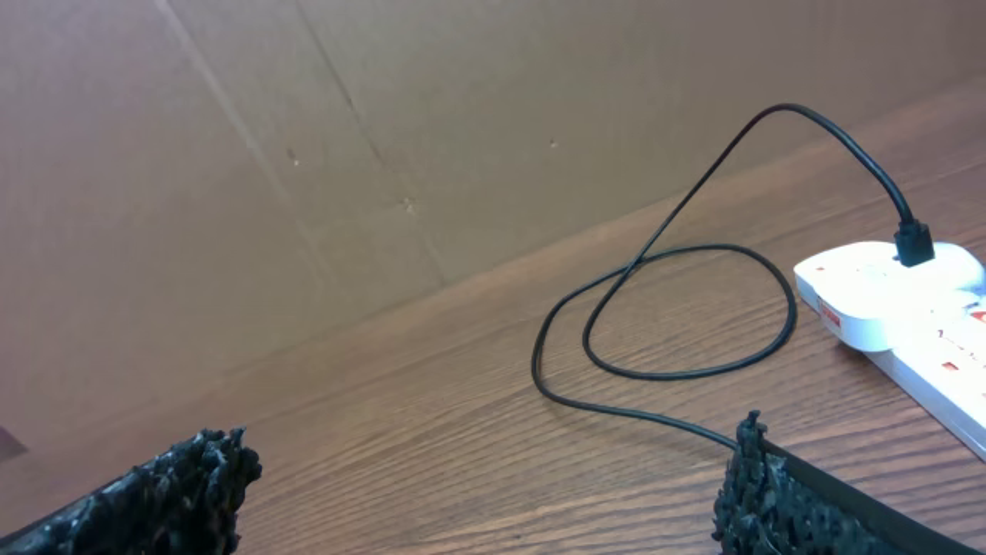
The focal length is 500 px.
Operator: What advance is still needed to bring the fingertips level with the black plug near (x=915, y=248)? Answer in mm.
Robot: 167mm from the fingertips.
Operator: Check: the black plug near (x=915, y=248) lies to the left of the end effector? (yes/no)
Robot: No
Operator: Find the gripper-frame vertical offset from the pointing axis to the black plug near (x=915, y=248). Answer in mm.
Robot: Move 22mm down.
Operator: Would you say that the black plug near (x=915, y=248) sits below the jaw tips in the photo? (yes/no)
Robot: No.
